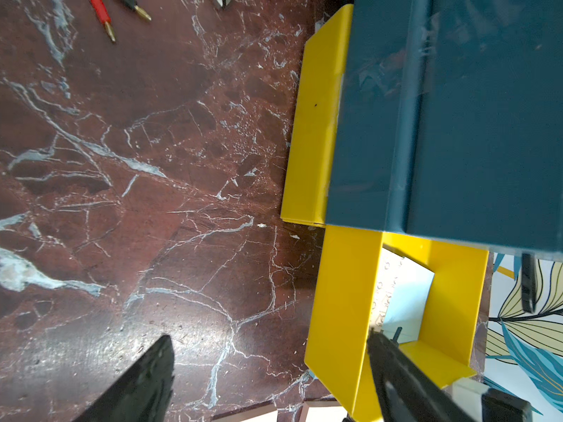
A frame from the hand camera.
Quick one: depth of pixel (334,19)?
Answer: Estimated at 9.5 inches.
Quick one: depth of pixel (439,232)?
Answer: Estimated at 5.5 inches.
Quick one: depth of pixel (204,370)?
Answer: Estimated at 9.4 inches.
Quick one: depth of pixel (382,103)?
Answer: Estimated at 7.1 inches.
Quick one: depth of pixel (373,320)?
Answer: Estimated at 9.8 inches.
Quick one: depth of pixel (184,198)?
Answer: Estimated at 8.9 inches.
